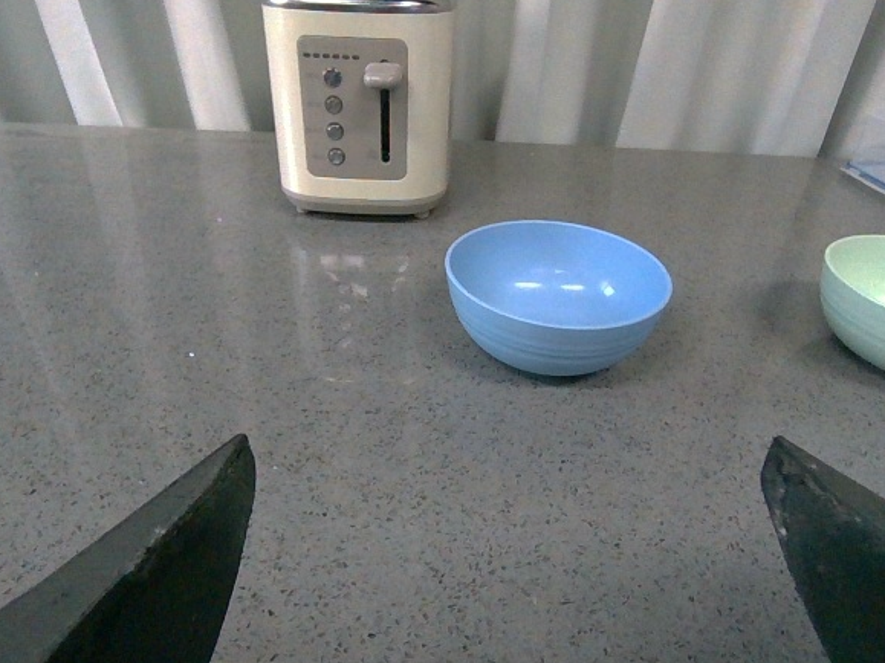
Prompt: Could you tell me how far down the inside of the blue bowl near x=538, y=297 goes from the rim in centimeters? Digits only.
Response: 5.4

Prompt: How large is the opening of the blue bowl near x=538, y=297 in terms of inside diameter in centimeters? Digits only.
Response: 13.2

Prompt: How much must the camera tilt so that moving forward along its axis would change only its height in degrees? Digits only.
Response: 57

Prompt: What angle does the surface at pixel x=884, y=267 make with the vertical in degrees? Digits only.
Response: 28

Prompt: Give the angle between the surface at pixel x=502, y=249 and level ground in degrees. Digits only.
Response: 71

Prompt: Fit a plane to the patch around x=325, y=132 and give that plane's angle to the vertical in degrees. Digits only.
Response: 1

